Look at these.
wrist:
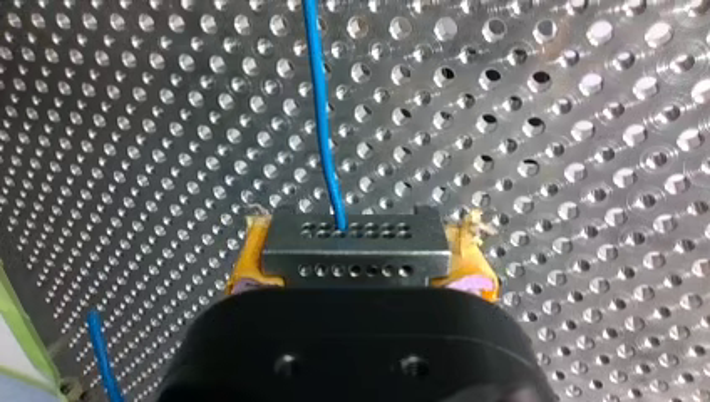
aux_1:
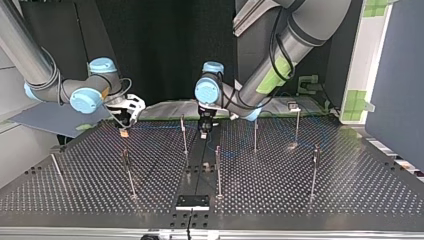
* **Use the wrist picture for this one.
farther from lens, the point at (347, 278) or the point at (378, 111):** The point at (378, 111).
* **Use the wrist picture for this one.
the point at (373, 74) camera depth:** 23.5 centimeters.
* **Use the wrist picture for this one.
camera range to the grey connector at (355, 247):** 11.6 centimeters.
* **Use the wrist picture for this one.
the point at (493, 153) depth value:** 23.4 centimeters.
